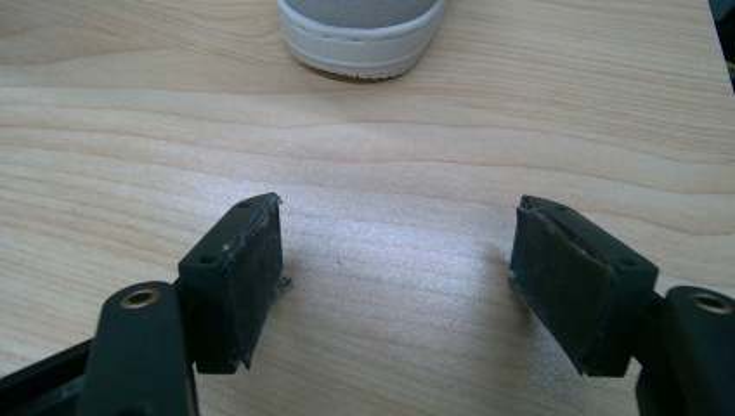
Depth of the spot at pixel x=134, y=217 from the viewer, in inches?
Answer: 4.5 inches.
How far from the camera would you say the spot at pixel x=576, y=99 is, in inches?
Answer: 5.4 inches.
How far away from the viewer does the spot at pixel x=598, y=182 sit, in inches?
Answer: 4.8 inches.
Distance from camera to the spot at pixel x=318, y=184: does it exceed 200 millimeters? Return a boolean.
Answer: False
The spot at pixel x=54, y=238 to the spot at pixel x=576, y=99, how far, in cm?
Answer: 17.8 centimeters.
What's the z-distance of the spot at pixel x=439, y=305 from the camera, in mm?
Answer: 102 millimeters.
